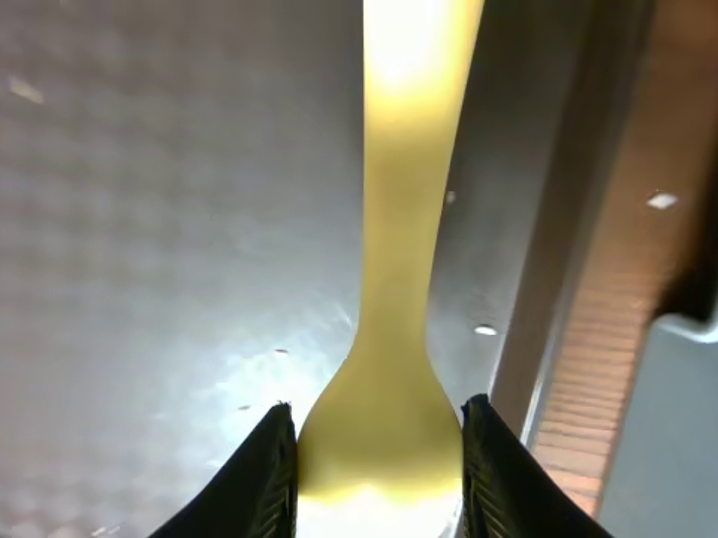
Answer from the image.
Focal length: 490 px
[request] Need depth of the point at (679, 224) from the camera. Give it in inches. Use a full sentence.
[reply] From the viewpoint of this photo, the point at (679, 224) is 6.4 inches away.
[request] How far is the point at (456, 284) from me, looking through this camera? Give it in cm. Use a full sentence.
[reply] The depth of the point at (456, 284) is 17.1 centimeters.
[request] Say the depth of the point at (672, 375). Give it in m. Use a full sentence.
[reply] The distance between the lens and the point at (672, 375) is 0.158 meters.
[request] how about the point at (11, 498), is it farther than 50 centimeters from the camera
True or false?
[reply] False
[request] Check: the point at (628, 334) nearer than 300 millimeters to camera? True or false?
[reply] True
